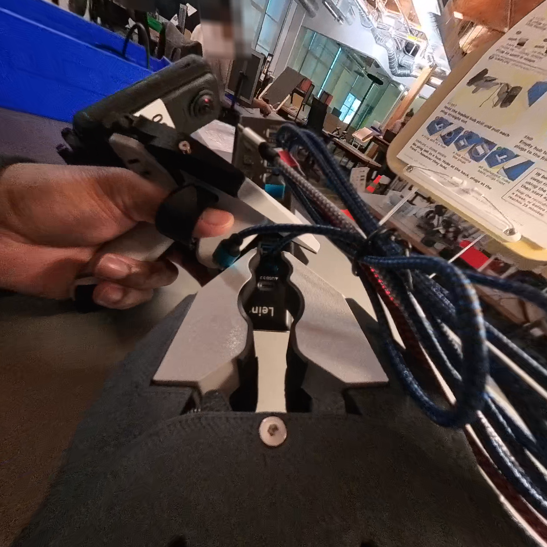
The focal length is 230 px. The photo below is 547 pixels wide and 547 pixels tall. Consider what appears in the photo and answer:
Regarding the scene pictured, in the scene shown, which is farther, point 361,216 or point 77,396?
point 77,396

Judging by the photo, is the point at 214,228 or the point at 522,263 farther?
the point at 522,263

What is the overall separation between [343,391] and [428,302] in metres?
0.036

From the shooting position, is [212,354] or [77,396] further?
[77,396]

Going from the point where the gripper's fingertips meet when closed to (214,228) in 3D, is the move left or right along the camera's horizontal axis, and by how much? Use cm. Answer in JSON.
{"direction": "left", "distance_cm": 3.4}

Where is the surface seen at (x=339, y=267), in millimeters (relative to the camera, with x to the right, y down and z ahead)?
(110, -10, 383)

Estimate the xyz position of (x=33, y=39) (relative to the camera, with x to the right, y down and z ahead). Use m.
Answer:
(-0.271, -0.265, 0.260)

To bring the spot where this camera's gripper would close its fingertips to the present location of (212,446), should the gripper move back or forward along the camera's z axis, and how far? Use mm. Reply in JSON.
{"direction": "back", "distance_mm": 106}

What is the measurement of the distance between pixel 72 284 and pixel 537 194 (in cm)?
56.8

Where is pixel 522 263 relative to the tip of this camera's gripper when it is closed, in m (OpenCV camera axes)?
(1.442, -0.042, 1.175)

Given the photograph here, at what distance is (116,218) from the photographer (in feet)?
0.430

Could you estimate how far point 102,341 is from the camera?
0.158 meters

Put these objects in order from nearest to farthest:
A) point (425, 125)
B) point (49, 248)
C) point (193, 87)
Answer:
point (49, 248), point (193, 87), point (425, 125)

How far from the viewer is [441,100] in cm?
41.6

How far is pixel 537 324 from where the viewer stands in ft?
3.722

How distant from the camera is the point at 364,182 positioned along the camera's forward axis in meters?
3.972

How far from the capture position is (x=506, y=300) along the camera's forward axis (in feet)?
4.334

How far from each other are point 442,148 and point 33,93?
24.53 inches

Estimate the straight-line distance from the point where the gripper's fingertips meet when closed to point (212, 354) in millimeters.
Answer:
92

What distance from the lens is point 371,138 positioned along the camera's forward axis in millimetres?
4619

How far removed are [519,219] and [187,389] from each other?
1.673 ft

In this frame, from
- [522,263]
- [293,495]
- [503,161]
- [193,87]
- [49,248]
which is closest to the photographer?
[293,495]

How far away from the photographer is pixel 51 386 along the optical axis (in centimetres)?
13.1

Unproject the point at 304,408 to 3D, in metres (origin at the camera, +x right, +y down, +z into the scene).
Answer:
(0.023, 0.101, 0.171)

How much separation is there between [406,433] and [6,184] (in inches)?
7.55

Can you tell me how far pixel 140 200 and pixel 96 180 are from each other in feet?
0.075

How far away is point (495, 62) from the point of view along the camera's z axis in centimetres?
37.4
